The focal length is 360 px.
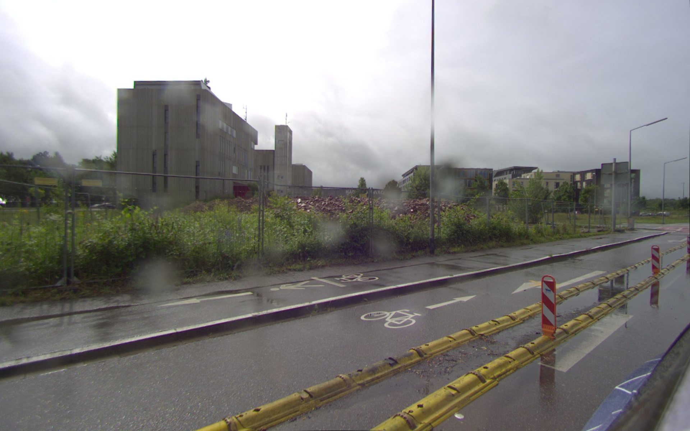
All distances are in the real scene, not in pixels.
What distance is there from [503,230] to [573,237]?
6705 millimetres

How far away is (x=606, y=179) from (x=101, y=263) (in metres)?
31.0

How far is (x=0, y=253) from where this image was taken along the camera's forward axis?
17.9 ft

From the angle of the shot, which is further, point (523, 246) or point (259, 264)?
point (523, 246)

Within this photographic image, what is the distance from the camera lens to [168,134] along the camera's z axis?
230ft

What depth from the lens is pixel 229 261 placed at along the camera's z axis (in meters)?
7.61

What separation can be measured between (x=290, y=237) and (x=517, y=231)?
11717 mm

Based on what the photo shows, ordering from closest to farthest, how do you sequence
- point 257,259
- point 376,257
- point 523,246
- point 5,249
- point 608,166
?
point 5,249 < point 257,259 < point 376,257 < point 523,246 < point 608,166

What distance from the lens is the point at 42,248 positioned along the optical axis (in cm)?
567

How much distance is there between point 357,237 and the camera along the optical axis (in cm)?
1001

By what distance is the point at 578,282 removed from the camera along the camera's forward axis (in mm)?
7866

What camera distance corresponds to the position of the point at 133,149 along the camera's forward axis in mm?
70448

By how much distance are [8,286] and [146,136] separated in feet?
244

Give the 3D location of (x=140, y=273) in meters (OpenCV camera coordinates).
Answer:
(-3.64, 1.09, 6.49)

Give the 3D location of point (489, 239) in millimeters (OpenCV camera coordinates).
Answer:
(6068, 1093, 14539)

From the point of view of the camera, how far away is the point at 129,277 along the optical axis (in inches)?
249

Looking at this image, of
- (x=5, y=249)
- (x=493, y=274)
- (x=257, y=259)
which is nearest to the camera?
(x=5, y=249)

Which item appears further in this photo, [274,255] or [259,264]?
[274,255]

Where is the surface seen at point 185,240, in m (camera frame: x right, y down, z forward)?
(-3.38, 0.61, 7.78)

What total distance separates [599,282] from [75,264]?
10096mm

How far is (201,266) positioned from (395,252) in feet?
18.4

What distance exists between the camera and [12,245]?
591 centimetres

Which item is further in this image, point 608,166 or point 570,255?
point 608,166
